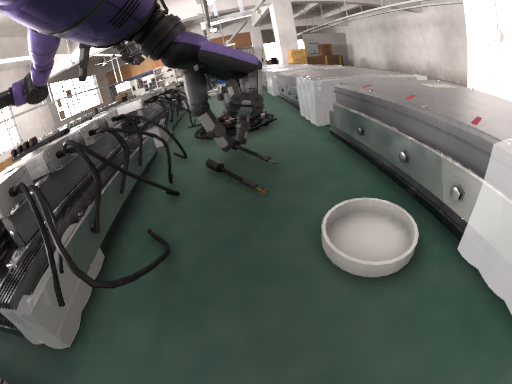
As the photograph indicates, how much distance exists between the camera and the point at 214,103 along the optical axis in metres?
1.325

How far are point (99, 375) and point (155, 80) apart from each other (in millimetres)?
15673

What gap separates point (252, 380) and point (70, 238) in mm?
257

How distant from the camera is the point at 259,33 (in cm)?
1239.7

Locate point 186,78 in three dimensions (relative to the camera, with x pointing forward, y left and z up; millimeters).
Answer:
(409, 134, 219)

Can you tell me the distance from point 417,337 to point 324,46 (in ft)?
53.510

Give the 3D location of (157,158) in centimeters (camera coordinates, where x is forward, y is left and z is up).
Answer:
(63.4, 28.1, 9.6)

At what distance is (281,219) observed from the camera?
312 mm

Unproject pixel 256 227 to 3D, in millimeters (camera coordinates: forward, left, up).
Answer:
(307, -1, -46)

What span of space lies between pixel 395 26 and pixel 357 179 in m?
13.471

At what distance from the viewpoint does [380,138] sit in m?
0.329

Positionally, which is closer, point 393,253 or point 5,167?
point 393,253

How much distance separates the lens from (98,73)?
454.70 inches

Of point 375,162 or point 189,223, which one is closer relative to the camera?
point 189,223

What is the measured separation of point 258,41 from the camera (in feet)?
41.529

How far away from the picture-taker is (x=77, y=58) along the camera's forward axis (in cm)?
596.3

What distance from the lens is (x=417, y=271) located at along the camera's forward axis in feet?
0.639

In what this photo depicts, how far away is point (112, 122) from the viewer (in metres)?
0.492

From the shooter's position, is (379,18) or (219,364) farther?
(379,18)

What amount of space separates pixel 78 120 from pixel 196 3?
5365 mm

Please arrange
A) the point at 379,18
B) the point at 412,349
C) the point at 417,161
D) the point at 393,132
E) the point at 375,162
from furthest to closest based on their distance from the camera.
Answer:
the point at 379,18, the point at 375,162, the point at 393,132, the point at 417,161, the point at 412,349

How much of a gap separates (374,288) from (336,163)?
271 millimetres

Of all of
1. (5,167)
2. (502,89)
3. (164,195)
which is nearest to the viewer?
(164,195)
